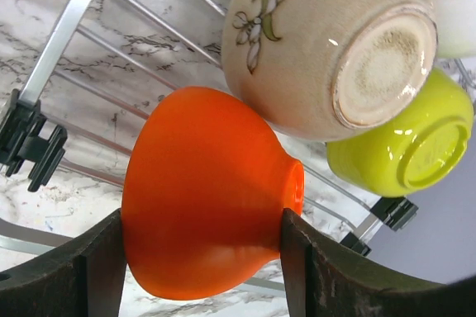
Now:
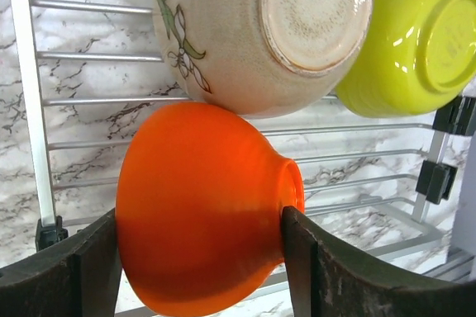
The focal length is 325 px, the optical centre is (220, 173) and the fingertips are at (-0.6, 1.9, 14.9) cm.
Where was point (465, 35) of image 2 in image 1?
[440, 153]
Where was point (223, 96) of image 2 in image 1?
[262, 85]
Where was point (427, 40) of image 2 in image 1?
[420, 143]
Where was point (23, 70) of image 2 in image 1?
out of view
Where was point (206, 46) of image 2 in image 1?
[285, 34]
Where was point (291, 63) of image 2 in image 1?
[337, 100]
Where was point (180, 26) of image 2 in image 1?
out of view
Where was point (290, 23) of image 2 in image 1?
[358, 70]
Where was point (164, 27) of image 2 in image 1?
out of view
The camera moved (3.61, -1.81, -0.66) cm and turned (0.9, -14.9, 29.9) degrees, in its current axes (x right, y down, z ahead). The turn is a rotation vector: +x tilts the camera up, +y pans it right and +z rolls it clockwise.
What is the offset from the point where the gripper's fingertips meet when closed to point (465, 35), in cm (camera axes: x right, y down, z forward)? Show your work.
Match in image 1: (440, 153)
Lens distortion: small
Without the rotation = (440, 153) rotated by (-0.9, 14.9, -29.9) degrees = (535, -4)
Parallax in x = 535 − 465 = 70 px
Pixels from centre = 535 − 220 = 315 px
Depth = (focal length × move right − pixels from centre × move ahead) ÷ parallax = (325 × 3.61 − 315 × (-0.66)) ÷ 70 = (1173.25 − (-207.9)) ÷ 70 = 1381.15 ÷ 70 = 19.7 cm
Right of the camera ≈ 15.1 cm
Down from the camera ≈ -8.5 cm
Offset = (right, down, depth) − fingertips = (15.1, -8.5, 19.7) − (-0.6, 1.9, 14.9) = (15.7, -10.4, 4.8) cm
Between the fingers? no
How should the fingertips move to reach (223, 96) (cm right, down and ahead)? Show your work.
Match in image 1: (262, 85)
Lens distortion: small
Without the rotation = (262, 85) rotated by (-0.9, 14.9, -29.9) degrees = (296, 54)
Parallax in x = 296 − 223 = 73 px
Pixels from centre = 296 − 220 = 76 px
Depth = (focal length × move right − pixels from centre × move ahead) ÷ parallax = (325 × 3.61 − 76 × (-0.66)) ÷ 73 = (1173.25 − (-50.16)) ÷ 73 = 1223.41 ÷ 73 = 16.8 cm
Right of the camera = (x − centre x) × depth ÷ focal length = (223 − 220) × 16.8 ÷ 325 = 0.2 cm
Down from the camera = (y − centre y) × depth ÷ focal length = (96 − 173) × 16.8 ÷ 325 = -4.0 cm
Offset = (right, down, depth) − fingertips = (0.2, -4.0, 16.8) − (-0.6, 1.9, 14.9) = (0.8, -5.9, 1.9) cm
Between the fingers? no
